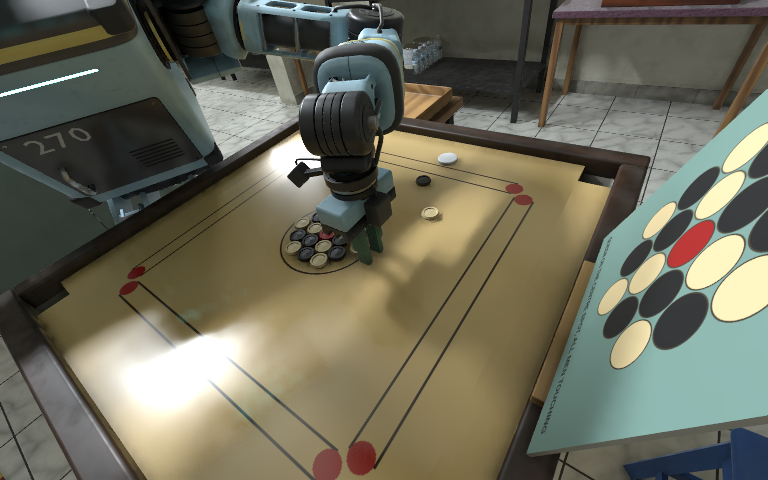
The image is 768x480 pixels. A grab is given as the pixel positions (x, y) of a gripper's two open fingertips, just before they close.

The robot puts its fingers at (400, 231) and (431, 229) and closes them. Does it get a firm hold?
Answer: No

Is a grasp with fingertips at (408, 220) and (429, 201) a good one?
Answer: No

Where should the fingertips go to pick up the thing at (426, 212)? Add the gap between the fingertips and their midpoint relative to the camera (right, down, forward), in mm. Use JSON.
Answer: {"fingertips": [[416, 216], [446, 214]], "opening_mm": 51, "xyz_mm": [81, -42, 584]}

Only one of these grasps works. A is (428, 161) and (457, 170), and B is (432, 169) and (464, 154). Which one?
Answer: B

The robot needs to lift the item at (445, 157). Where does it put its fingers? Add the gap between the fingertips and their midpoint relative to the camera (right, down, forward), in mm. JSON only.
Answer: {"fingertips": [[434, 156], [462, 165]], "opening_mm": 70, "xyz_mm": [133, -164, 700]}

